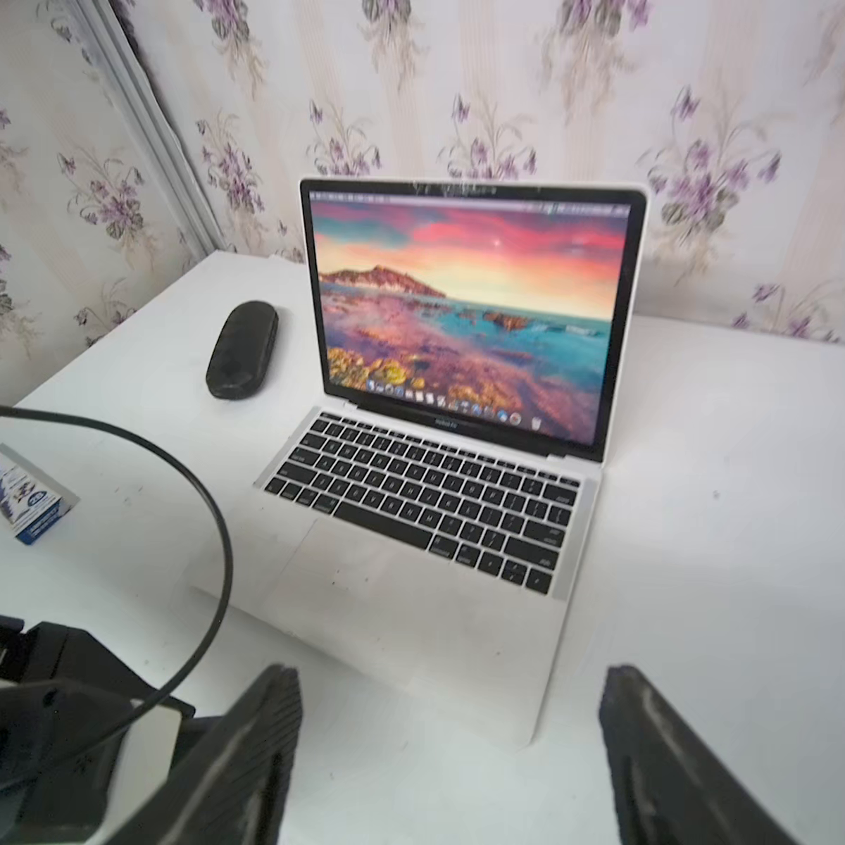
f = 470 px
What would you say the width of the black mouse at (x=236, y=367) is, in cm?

Best guess: 7.0 cm.

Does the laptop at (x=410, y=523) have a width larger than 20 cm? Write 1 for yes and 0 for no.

1

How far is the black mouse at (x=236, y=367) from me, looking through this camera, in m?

0.548 m or so.

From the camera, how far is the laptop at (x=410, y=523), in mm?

405 mm or so.

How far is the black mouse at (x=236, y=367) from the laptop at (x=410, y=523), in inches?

Looks like 11.4 in.

